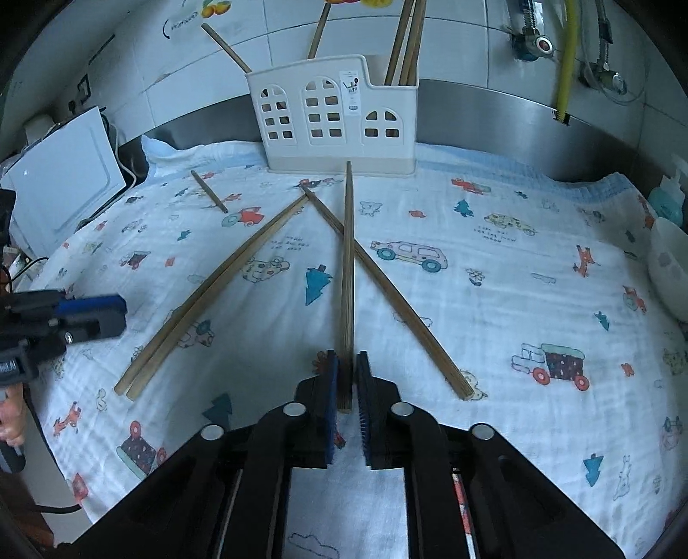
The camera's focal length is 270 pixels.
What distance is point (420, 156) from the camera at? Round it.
31 centimetres

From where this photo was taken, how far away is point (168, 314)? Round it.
16 centimetres

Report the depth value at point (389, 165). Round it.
27 centimetres

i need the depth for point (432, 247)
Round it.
19 centimetres

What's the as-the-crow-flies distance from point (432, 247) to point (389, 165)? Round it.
14 centimetres

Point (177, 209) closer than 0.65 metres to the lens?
yes

